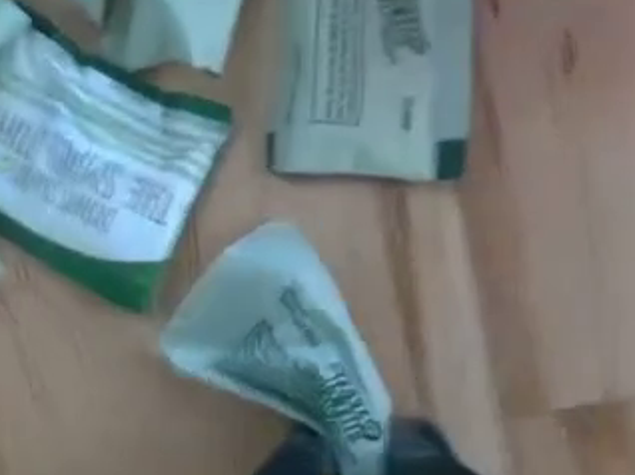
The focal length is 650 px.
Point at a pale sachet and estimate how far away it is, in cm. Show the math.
Pixel: (370, 120)
Opposite edges: (280, 77), (470, 77)
Apparent size = 470 - 280 = 190 px
True size: about 3.0 cm
Depth = focal length * true size / apparent size = 650 * 3.0 / 190 = 10.3 cm
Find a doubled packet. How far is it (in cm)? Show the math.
Pixel: (84, 150)
Opposite edges: (36, 256), (124, 72)
Apparent size = sqrt((124 - 36)^2 + (256 - 72)^2) = 204 px
True size: about 3.3 cm
Depth = focal length * true size / apparent size = 650 * 3.3 / 204 = 10.5 cm
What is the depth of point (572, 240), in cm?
10.2
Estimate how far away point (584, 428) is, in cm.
10.3
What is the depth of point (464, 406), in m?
0.105
